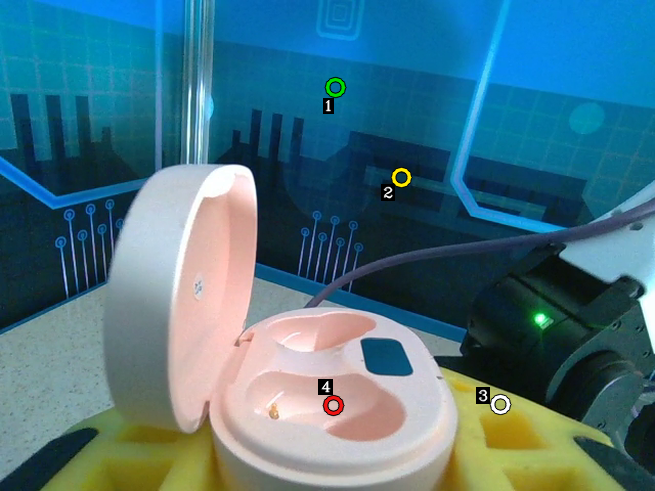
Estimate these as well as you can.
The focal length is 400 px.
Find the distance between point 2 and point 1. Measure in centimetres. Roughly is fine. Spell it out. Nineteen centimetres
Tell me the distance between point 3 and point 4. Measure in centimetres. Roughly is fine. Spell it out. Three centimetres
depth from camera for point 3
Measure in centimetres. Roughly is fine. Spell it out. Eight centimetres
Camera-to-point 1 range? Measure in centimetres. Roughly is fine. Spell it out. Sixty-seven centimetres
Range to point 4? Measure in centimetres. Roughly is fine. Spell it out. Seven centimetres
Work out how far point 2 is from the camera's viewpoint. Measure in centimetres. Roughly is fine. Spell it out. Sixty-eight centimetres
